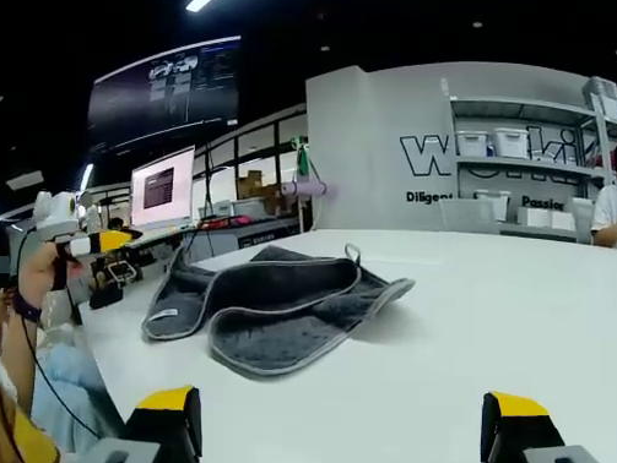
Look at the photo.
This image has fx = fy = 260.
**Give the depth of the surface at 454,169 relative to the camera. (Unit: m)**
~1.810 meters

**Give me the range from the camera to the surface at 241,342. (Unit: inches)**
~10.2 inches

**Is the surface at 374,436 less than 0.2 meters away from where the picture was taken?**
Yes

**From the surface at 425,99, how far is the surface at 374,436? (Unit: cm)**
~294.5 centimeters

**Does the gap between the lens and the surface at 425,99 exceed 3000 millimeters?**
No

